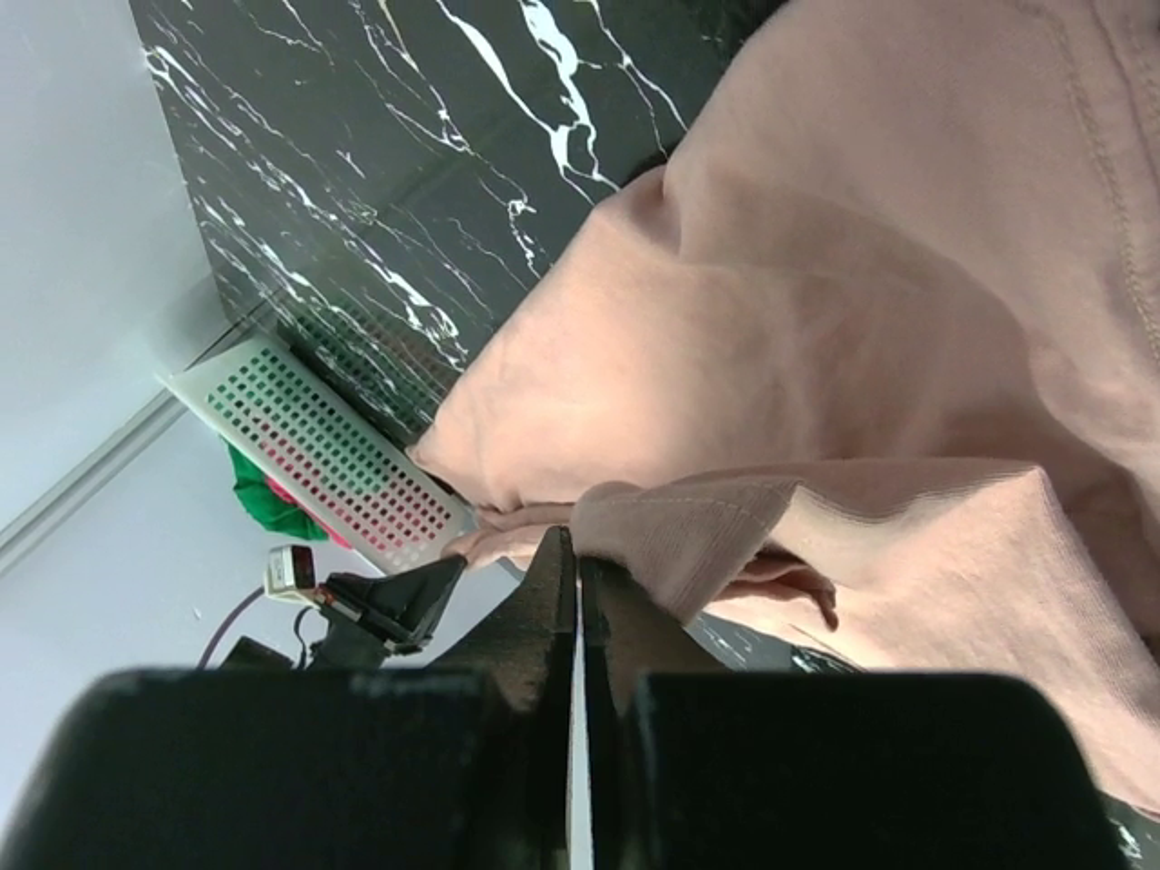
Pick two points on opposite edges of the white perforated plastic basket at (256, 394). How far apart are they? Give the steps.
Physical size ≈ 9.7 cm
Edge pixels: (287, 488), (353, 411)
Size in the image = √((353 - 287)² + (488 - 411)²) = 101 px
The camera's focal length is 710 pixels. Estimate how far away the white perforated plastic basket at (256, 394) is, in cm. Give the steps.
Distance from the camera = focal length · physical size / size in the image = 710 · 9.7 / 101 = 68.2 cm
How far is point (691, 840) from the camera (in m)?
0.030
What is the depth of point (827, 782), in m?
0.031
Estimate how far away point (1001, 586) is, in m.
0.184
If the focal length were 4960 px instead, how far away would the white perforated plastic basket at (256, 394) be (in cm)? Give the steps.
Distance from the camera = focal length · physical size / size in the image = 4960 · 9.7 / 101 = 476.4 cm
